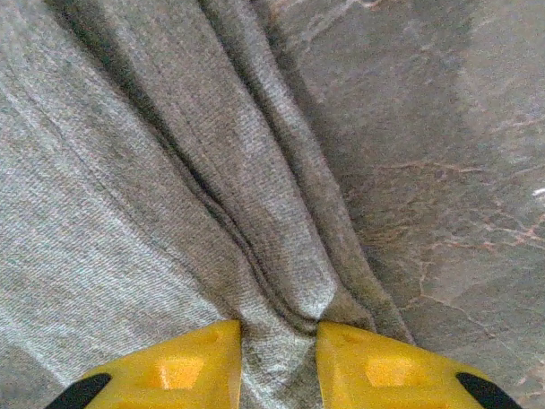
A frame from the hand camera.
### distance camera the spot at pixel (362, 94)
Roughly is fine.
Around 6 centimetres

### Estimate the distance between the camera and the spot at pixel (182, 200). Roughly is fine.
Around 8 centimetres

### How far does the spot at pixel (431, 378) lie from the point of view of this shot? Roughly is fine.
Around 6 centimetres

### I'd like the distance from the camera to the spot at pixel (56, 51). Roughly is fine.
Around 7 centimetres

